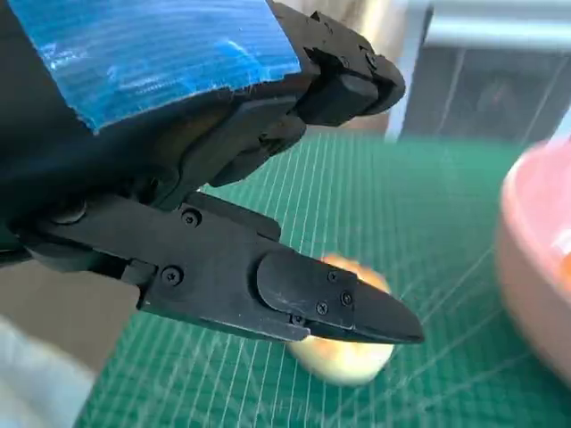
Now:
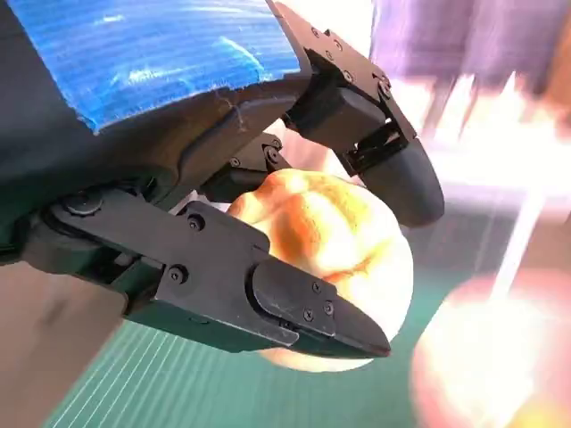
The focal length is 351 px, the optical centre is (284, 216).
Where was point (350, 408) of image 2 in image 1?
[428, 236]
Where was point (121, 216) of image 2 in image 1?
on the gripper
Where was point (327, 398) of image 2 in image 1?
[407, 228]
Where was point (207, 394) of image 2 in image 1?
[296, 227]
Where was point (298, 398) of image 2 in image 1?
[379, 229]
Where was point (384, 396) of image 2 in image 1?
[461, 226]
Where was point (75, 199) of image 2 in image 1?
on the gripper
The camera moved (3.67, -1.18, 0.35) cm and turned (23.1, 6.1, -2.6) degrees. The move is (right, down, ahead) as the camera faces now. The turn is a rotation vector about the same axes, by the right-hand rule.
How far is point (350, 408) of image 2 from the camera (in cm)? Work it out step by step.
In image 1: (428, 236)
Lens distortion: small
Corrected for the turn = (428, 236) rotated by (-23.1, -6.1, 2.6) degrees = (395, 393)
Disparity in x = 395 − 350 = 45 px
Pixels from centre = 395 − 284 = 111 px
Depth = (focal length × move right − pixels from centre × move ahead) / disparity = (351 × 3.67 − 111 × 0.35) / 45 = (1288.17 − 38.85) / 45 = 1249.32 / 45 = 27.8 cm
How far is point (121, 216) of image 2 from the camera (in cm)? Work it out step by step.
In image 1: it moves with the camera, so can't triangulate
Depth ≈ 6.5 cm
